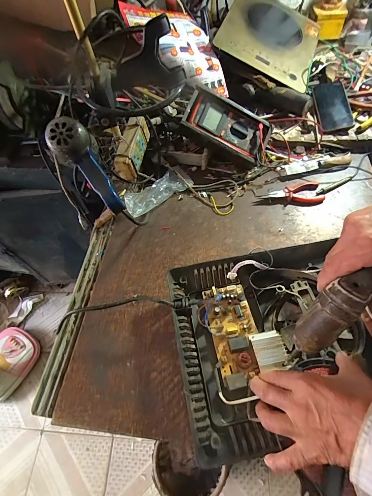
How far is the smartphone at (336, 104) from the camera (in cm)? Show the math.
Edge pixels: (327, 82), (339, 132)
Real size across the view ≈ 13.3 cm
Apparent size = √((339 - 327)² + (132 - 82)²) = 51 px
Focal length ≈ 260 px
Distance from the camera = focal length · real size / apparent size = 260 · 13.3 / 51 = 67.8 cm
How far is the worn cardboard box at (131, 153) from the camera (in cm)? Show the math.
Edge pixels: (142, 116), (122, 179)
Real size across the view ≈ 13.3 cm
Apparent size = √((142 - 122)² + (179 - 116)²) = 66 px
Distance from the camera = focal length · real size / apparent size = 260 · 13.3 / 66 = 52.4 cm
